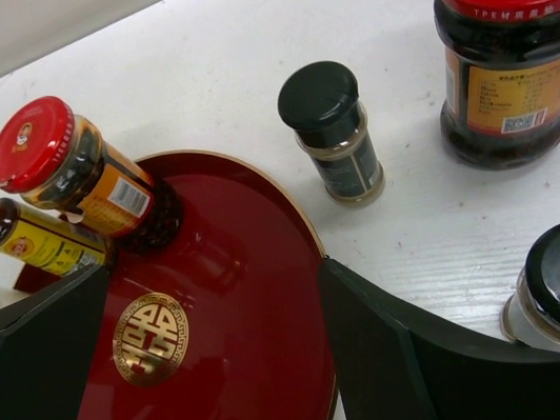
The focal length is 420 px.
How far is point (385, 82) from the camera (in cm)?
31.1
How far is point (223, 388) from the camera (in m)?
0.275
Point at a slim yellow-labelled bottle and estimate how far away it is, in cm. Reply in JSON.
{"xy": [8, 226], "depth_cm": 27.7}
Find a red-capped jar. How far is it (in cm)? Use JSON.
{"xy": [51, 158], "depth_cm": 23.4}
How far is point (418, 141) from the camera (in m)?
0.282
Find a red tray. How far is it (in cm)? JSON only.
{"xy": [213, 368], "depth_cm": 28.4}
